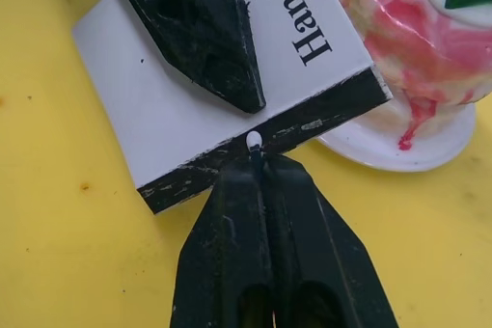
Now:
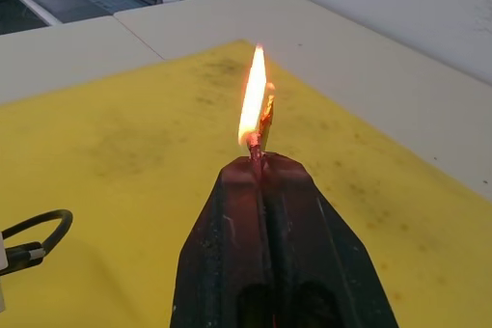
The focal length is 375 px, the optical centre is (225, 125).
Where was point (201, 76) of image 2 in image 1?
out of view
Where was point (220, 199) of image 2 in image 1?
on the gripper
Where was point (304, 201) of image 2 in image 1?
on the gripper
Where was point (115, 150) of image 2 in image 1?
out of view
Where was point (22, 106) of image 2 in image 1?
out of view
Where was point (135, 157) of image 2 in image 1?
out of view
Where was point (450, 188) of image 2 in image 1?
out of view
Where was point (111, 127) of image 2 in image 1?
out of view
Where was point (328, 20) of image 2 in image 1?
out of view
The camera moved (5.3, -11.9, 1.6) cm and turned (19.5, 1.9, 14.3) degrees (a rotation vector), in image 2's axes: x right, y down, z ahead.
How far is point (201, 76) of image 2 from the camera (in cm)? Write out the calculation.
Match in image 1: out of view, so can't triangulate
Depth ≈ 45.2 cm
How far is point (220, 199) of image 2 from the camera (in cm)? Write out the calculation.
Match in image 1: it moves with the camera, so can't triangulate
Depth ≈ 7.4 cm
